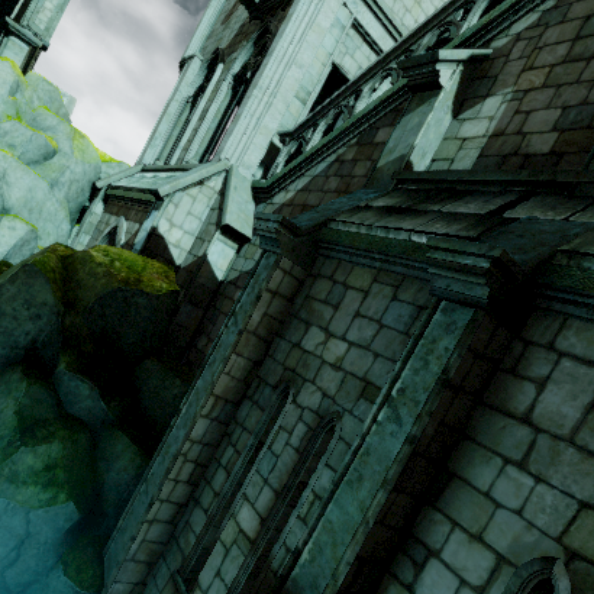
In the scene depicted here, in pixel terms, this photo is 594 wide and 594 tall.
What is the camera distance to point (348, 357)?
5.53m

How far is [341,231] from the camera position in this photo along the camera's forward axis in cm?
633

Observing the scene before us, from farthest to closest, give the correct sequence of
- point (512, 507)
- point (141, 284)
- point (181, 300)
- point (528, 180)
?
point (181, 300), point (141, 284), point (528, 180), point (512, 507)

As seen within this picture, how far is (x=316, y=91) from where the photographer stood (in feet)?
39.7

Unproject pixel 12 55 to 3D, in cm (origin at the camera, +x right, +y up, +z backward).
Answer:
(-960, 802, -1542)

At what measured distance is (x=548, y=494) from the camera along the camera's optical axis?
355 cm

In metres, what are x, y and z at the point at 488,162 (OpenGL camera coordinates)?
(2.54, 1.76, -6.73)

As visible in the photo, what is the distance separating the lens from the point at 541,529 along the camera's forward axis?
11.4ft

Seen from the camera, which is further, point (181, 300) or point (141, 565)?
point (181, 300)

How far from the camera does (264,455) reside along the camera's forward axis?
5.78 meters

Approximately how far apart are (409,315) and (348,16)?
31.8 ft

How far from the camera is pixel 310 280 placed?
21.9ft

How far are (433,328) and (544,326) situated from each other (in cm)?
89

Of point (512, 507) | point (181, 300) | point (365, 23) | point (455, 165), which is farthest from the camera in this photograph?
point (365, 23)

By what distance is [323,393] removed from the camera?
5.54 meters

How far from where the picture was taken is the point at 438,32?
28.6ft

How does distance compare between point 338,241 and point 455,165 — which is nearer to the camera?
point 338,241

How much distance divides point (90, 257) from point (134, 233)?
14.2 ft

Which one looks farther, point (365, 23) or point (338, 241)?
point (365, 23)

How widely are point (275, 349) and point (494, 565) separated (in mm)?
3740

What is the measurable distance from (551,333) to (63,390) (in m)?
6.57

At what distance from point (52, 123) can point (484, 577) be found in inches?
678

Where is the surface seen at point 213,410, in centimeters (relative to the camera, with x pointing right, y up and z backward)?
(-119, -162, -632)
